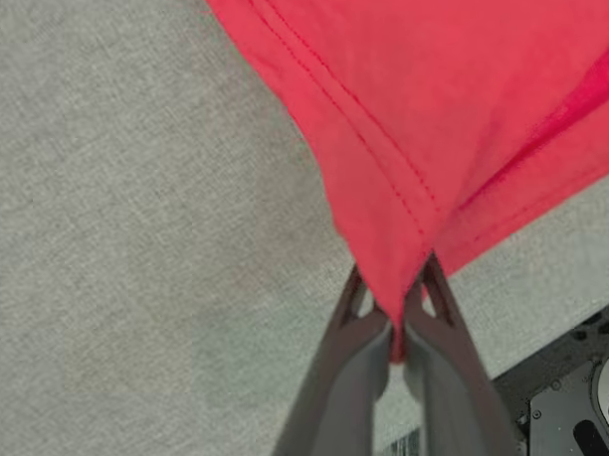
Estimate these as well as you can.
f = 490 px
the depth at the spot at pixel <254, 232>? 21.0 centimeters
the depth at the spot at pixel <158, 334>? 21.8 centimeters
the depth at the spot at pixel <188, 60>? 20.1 centimeters
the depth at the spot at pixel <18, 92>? 20.7 centimeters
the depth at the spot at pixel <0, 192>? 21.3 centimeters
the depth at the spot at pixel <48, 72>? 20.5 centimeters
